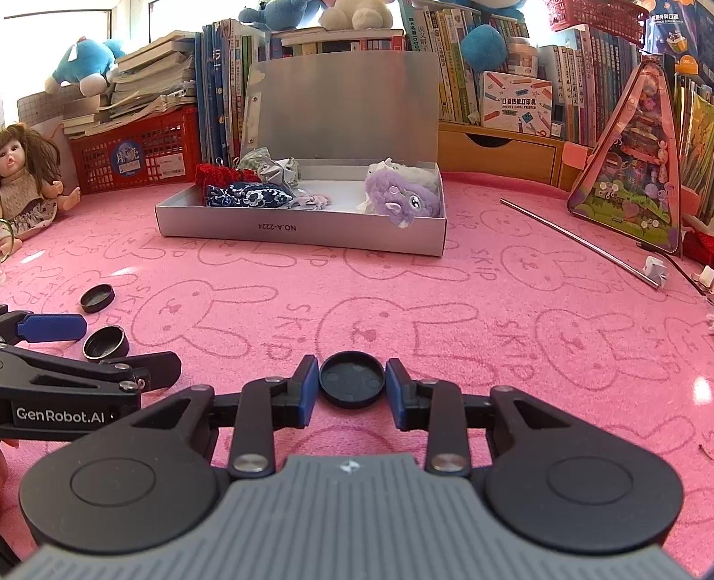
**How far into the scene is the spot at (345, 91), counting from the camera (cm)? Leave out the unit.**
45.8

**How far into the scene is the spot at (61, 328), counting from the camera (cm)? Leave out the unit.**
16.2

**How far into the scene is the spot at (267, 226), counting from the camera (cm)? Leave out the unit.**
29.4

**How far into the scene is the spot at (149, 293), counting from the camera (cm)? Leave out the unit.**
23.4

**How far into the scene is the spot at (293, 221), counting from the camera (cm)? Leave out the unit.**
28.6

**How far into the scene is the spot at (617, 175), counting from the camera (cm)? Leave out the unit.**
33.0

